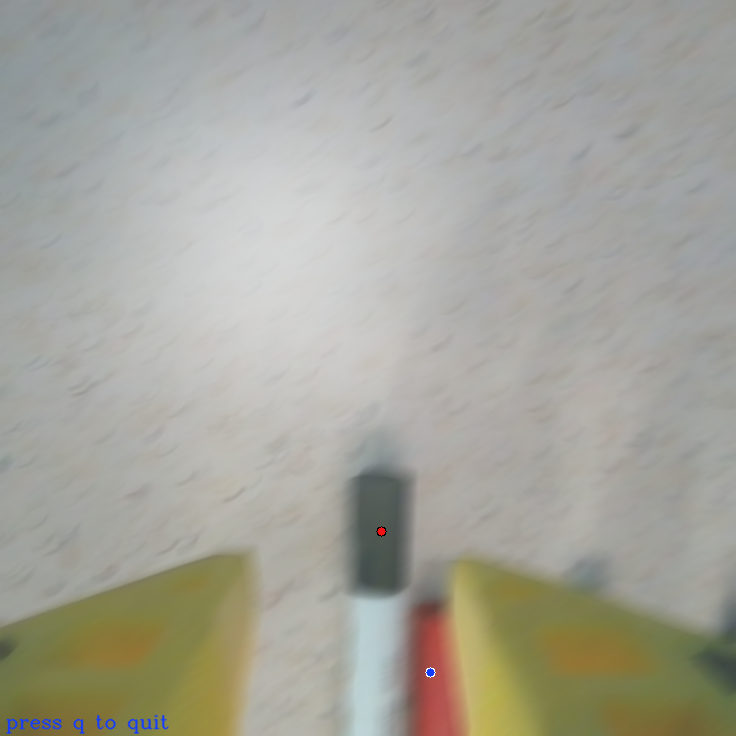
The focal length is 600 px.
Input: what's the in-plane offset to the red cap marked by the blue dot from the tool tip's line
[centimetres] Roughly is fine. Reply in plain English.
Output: Move 2 centimetres right and 7 centimetres down to align with the red cap marked by the blue dot.
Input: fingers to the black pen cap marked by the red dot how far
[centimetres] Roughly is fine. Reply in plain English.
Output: Estimated at 6 centimetres.
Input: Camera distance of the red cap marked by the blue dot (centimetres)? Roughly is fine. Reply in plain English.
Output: Its depth is about 16 centimetres.
